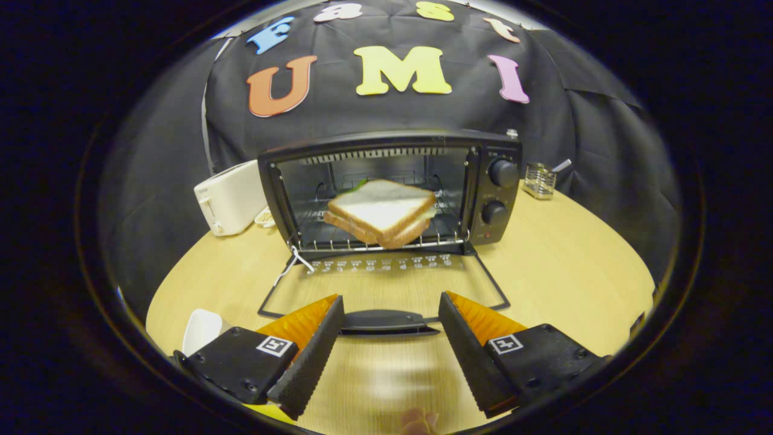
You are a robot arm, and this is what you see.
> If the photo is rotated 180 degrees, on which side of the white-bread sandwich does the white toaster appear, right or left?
Right
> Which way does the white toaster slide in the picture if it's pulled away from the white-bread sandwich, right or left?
Left
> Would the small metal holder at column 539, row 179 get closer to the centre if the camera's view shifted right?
Yes
